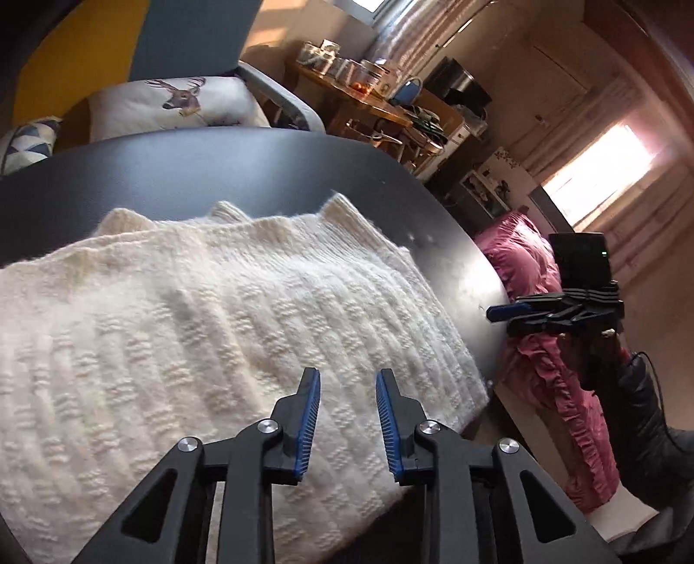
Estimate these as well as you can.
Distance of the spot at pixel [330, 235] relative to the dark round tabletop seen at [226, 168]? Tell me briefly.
~17.2 cm
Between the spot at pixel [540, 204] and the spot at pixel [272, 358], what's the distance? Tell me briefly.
That's roughly 286.4 cm.
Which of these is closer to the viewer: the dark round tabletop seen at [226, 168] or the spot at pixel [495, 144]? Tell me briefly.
It looks like the dark round tabletop seen at [226, 168] is nearer.
